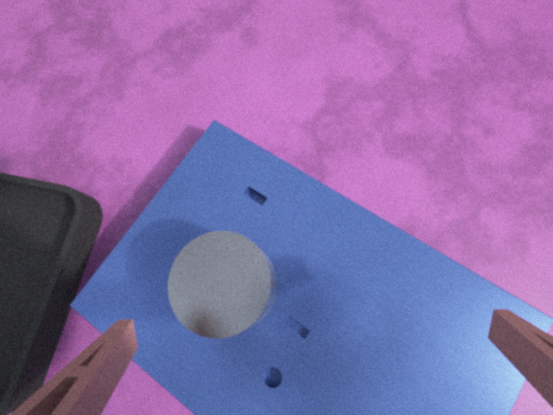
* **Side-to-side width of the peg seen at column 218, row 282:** 0.04 m
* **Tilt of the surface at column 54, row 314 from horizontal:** 90 deg
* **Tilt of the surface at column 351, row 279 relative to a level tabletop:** 0 deg
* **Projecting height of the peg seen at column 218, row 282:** 0.03 m
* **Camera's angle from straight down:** 16 deg
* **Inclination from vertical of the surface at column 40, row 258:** 90 deg
